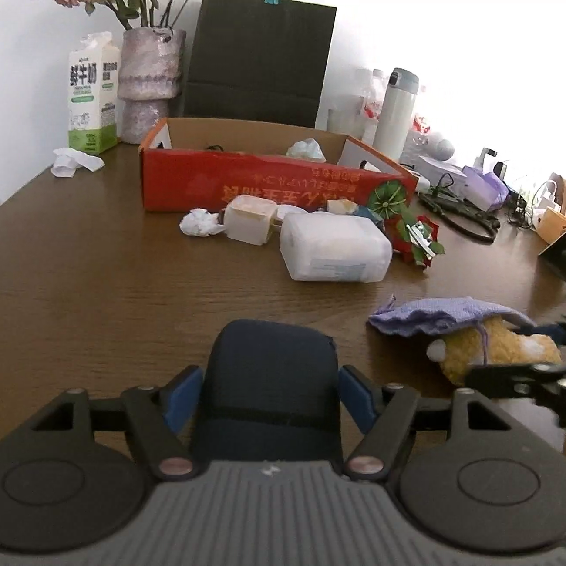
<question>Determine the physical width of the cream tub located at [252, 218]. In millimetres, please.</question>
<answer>I'd estimate 45 millimetres.</answer>
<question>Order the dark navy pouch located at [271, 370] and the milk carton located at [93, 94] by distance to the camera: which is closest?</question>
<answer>The dark navy pouch is the nearer one.</answer>
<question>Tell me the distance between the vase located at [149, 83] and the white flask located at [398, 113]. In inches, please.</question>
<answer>About 18.6 inches, straight-line.</answer>
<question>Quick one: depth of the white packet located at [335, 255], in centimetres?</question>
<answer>It's about 25.4 centimetres away.</answer>
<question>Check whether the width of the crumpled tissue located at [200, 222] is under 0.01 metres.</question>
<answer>No</answer>
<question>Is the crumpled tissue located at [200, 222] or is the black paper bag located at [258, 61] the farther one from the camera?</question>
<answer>I think the black paper bag.</answer>
